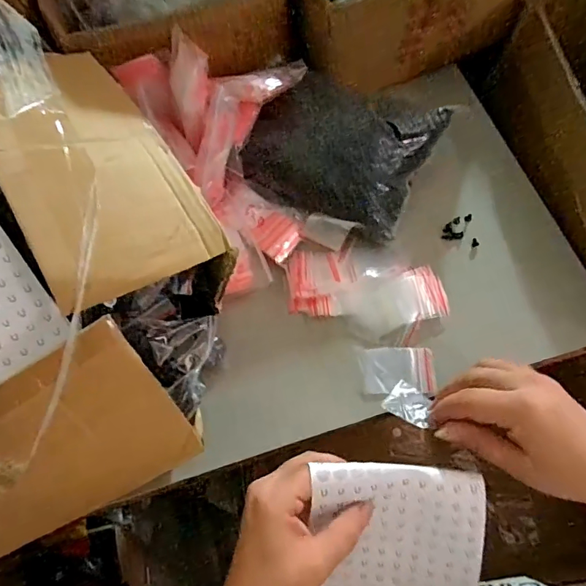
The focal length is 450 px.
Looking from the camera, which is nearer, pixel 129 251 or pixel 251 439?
pixel 129 251

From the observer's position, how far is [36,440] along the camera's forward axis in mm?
291

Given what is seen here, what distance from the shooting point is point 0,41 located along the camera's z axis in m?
0.31

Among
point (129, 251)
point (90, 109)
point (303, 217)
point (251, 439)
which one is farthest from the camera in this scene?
point (303, 217)

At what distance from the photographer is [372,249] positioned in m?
0.44

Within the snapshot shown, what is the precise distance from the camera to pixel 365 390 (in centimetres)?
39.3

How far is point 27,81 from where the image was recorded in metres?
0.32

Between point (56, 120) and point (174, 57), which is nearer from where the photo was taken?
point (56, 120)

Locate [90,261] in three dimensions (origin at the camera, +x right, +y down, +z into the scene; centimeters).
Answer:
(-13.0, -2.0, 28.9)

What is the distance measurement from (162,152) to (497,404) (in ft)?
1.02

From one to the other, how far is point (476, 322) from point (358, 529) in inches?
8.13

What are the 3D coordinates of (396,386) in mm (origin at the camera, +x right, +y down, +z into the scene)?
(90, 81, 389)

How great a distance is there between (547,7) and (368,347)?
0.50 metres

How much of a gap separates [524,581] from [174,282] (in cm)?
37.3

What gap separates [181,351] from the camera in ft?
1.21

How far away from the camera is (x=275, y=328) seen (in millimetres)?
428

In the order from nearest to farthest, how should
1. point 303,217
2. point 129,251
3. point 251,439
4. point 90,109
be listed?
point 129,251 < point 90,109 < point 251,439 < point 303,217

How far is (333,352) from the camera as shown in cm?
41.5

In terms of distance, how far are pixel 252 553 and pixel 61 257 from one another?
226 mm

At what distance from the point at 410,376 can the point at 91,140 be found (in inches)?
12.51

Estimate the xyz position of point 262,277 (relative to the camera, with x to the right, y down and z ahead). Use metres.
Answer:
(-0.029, -0.014, 0.433)

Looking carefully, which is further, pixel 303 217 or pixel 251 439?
pixel 303 217

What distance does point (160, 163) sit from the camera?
344mm
